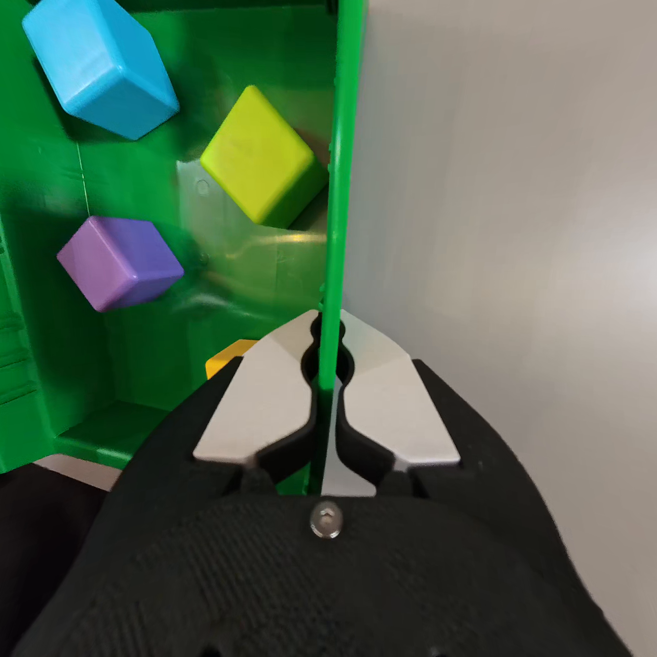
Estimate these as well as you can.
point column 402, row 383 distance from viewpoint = 8.7 cm
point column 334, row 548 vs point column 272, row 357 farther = point column 272, row 357
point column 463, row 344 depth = 17.3 cm
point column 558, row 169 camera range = 13.9 cm
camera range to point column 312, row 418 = 7.2 cm
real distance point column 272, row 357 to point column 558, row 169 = 16.8 cm
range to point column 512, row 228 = 15.0 cm
